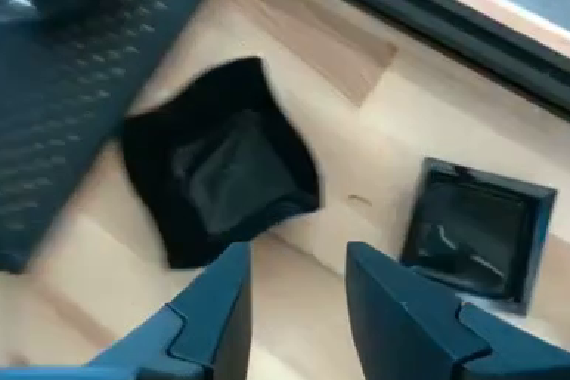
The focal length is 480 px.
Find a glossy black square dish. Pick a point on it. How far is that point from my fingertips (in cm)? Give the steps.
Where the fingertips would meet: pixel (310, 267), depth ≈ 10.9 cm
Glossy black square dish: pixel (477, 231), depth ≈ 23.5 cm
Forward = object depth - fingertip depth = 23.5 - 10.9 = 12.6 cm
Right of the fingertips ≈ 9.4 cm
Down from the fingertips ≈ 0.4 cm
Distance = √(forward² + right² + down²) = √(12.6² + 9.4² + 0.4²) = 15.7 cm
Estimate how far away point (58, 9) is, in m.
0.291
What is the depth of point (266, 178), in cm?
26.5
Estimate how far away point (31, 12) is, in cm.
29.7
